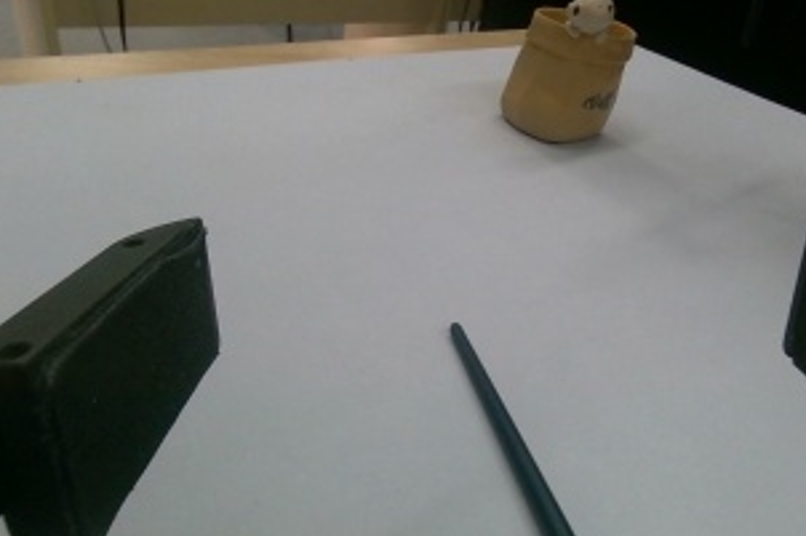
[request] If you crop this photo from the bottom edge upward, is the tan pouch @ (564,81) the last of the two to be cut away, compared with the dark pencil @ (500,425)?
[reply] yes
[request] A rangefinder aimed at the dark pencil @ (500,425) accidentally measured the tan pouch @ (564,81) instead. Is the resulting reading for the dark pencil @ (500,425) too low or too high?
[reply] too high
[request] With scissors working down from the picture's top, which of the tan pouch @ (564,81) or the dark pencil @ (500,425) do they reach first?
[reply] the tan pouch
